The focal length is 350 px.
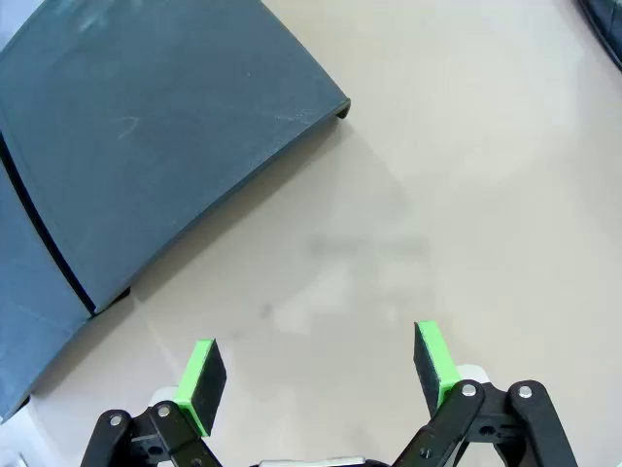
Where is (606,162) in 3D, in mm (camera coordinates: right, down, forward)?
(245, -63, 217)

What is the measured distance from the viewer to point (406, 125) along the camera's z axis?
24.7 centimetres

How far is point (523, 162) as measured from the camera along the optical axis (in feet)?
0.757

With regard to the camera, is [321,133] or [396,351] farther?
[321,133]

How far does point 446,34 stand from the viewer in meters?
0.249

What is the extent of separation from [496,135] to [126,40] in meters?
0.274

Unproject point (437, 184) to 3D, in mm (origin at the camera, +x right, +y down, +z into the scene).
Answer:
(88, -39, 240)

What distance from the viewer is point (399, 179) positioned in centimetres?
24.4

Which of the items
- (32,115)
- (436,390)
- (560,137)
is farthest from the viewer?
(560,137)

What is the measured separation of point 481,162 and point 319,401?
0.210m

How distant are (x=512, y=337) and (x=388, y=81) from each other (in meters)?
0.214

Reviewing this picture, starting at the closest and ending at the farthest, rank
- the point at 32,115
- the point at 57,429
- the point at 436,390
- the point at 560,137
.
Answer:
1. the point at 436,390
2. the point at 32,115
3. the point at 560,137
4. the point at 57,429

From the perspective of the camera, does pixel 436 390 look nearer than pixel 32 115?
Yes

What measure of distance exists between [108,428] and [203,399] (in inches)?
1.48

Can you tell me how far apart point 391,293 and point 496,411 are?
152mm

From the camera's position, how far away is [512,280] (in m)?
0.225

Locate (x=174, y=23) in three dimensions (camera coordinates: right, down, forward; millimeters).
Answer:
(-91, -139, 187)

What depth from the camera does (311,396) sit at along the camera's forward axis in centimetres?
23.9

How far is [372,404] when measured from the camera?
0.760 feet

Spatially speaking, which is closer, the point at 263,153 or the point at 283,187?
the point at 263,153

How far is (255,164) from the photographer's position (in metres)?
0.196

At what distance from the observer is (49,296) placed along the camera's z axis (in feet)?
0.678

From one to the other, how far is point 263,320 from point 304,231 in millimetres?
71
